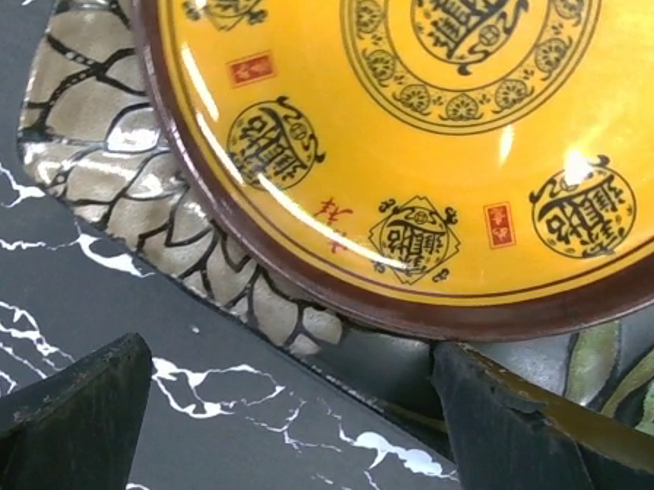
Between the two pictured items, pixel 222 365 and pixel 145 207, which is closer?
pixel 145 207

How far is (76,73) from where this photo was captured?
0.472 feet

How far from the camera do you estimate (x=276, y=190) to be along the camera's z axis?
0.145m

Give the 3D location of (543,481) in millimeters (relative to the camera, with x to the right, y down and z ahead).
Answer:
(34, 37, 88)

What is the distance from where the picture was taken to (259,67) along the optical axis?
0.140m

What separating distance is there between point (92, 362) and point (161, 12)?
81 millimetres

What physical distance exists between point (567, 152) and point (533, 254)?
0.025 meters

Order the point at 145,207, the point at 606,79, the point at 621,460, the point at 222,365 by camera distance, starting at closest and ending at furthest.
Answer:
the point at 621,460, the point at 606,79, the point at 145,207, the point at 222,365

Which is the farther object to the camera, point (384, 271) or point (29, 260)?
point (29, 260)

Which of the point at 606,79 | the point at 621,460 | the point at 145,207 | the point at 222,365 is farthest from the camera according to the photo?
the point at 222,365

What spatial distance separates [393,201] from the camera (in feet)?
0.471

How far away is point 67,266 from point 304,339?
0.090 metres

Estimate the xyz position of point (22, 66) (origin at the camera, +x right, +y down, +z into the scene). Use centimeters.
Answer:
(-9.2, -5.4, 17.0)

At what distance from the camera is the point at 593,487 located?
7.4 cm

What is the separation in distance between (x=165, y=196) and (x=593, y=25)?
11.0 cm

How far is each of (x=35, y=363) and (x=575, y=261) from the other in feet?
0.586

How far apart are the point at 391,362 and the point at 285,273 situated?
36mm

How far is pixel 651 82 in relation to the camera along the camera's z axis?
0.424ft

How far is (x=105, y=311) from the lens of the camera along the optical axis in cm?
18.6

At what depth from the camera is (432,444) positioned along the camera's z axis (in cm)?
14.9

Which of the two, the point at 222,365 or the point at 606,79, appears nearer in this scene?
the point at 606,79

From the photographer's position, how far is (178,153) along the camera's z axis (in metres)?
0.142

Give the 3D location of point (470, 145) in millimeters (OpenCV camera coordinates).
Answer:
(34, -24, 140)
